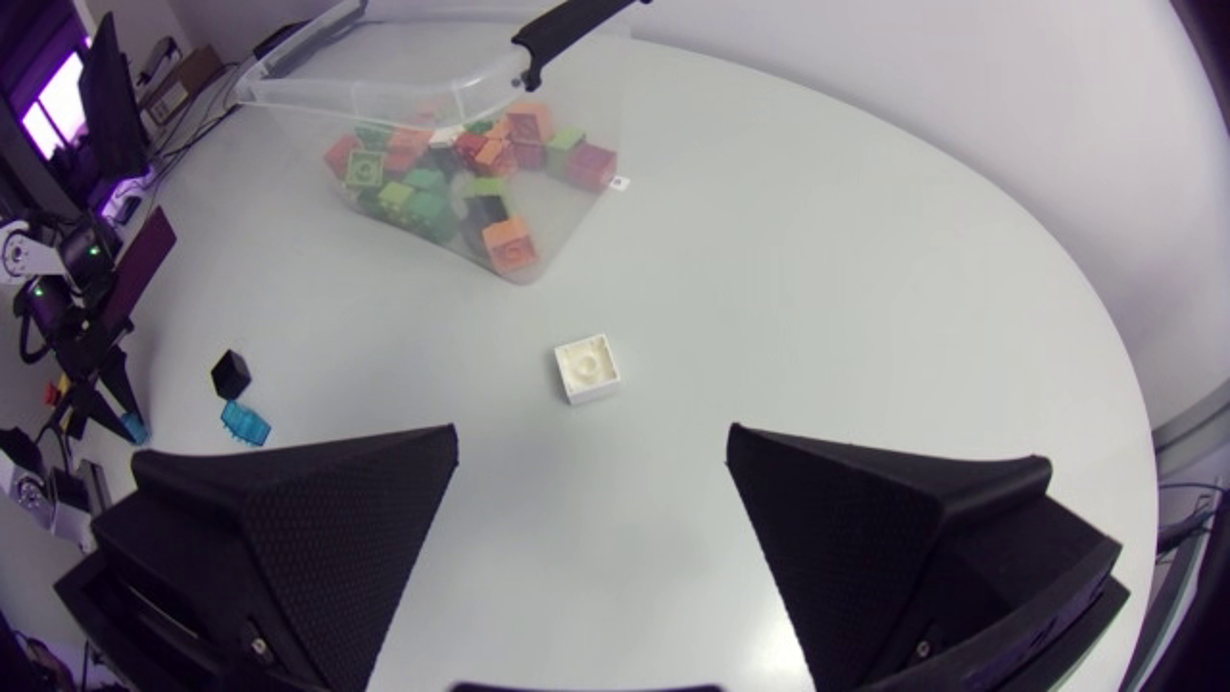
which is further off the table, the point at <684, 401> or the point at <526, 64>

the point at <526, 64>

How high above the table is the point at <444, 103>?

roughly 17.5 centimetres

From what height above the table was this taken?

roughly 25.7 centimetres

